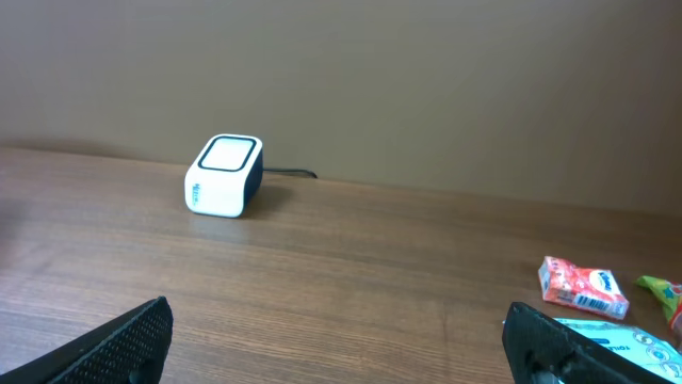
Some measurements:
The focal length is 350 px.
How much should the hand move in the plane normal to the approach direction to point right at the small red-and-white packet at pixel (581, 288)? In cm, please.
You'd move 25.7 cm right and 17.4 cm down.
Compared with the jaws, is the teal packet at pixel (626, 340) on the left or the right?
From what I can see, right.
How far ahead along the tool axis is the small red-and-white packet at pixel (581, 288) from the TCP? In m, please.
I'd say 0.218 m.
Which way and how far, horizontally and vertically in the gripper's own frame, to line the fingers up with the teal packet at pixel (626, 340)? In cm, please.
You'd move 25.0 cm right and 17.2 cm down.
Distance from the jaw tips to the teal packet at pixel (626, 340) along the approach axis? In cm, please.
That'd be 14.8 cm.
